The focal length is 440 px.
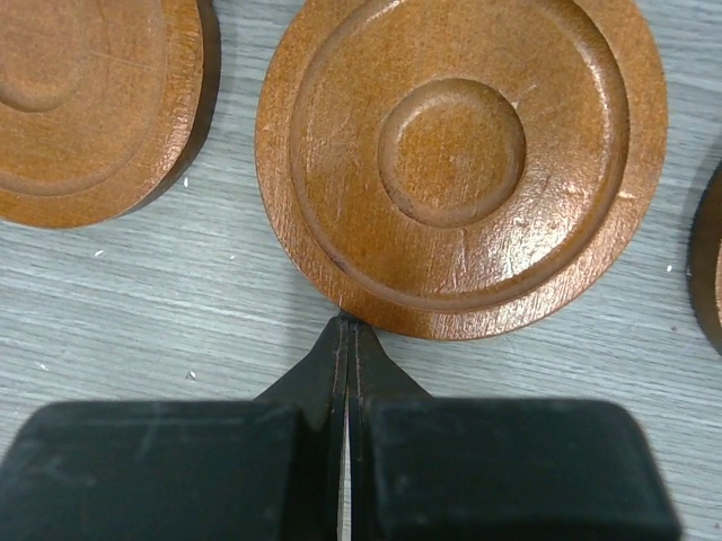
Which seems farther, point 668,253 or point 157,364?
point 157,364

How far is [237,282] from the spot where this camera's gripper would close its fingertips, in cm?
4.1

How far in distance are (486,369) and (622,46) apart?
99mm

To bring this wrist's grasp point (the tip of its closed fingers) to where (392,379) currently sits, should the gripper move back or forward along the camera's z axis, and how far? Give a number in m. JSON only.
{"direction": "back", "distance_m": 0.059}

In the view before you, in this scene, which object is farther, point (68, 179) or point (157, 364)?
point (157, 364)

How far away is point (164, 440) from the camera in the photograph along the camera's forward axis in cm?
3.2

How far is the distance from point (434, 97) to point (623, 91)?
0.047 metres

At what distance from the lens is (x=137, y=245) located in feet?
0.489

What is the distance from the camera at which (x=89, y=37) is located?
122 mm

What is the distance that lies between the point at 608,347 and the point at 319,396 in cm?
10.7

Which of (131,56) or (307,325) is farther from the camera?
(307,325)

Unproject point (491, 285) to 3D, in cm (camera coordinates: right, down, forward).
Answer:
(4.0, 0.3, 12.9)

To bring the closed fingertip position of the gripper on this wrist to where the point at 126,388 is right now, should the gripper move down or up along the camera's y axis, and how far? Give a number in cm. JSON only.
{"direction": "down", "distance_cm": 2.5}

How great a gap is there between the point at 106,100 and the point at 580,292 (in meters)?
0.147

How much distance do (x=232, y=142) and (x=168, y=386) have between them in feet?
0.307

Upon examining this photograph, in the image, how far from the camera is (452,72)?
116 mm

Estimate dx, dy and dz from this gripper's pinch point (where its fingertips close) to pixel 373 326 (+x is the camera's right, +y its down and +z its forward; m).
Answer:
(0.009, -0.001, -0.001)

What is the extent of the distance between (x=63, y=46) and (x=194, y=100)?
43 millimetres

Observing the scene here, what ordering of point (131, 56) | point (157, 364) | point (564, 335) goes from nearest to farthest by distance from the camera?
point (131, 56) → point (564, 335) → point (157, 364)

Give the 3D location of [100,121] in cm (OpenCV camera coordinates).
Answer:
(-7.4, -4.5, 12.8)

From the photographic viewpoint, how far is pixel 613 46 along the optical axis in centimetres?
10.8

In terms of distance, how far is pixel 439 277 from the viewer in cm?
13.1

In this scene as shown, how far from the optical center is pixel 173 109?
4.85 inches

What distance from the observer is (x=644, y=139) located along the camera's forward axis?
0.370 ft

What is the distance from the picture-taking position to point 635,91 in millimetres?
110

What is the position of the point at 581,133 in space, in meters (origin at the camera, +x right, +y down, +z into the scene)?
(0.059, -0.037, 0.115)

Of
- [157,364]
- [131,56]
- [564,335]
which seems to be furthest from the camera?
[157,364]
